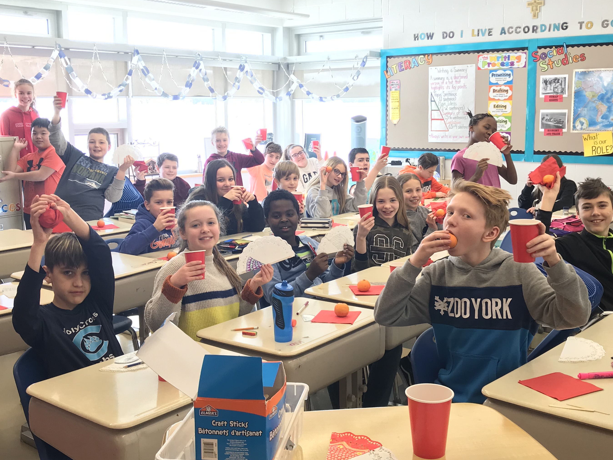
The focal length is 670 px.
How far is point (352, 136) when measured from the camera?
9.37 metres

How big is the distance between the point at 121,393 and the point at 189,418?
624 mm

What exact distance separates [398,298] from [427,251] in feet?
0.72

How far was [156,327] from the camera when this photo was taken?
2.63 meters

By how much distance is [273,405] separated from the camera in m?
1.36

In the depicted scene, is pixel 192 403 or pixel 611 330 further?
pixel 611 330

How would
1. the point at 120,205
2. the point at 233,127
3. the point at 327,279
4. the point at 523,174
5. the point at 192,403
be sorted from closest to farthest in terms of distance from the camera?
the point at 192,403 < the point at 327,279 < the point at 120,205 < the point at 523,174 < the point at 233,127

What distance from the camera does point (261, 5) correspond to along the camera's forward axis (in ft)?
31.5

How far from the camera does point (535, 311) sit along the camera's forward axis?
221 cm

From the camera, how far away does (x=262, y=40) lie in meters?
10.5

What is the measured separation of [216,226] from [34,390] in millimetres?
1056

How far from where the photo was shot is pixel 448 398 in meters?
1.51

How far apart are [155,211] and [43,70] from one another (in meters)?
3.81

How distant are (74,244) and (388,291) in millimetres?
1227

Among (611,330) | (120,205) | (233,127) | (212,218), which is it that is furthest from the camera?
(233,127)

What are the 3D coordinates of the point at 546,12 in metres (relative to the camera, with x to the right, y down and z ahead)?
(2.67, -2.42, 7.32)

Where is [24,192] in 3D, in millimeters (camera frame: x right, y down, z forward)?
(-2721, -361, 6561)

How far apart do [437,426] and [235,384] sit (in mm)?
490

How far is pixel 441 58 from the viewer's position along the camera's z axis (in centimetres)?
826

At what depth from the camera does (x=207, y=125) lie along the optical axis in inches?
375

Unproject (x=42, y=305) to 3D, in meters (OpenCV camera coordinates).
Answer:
(-1.02, 0.29, 2.63)

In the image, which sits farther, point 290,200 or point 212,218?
point 290,200
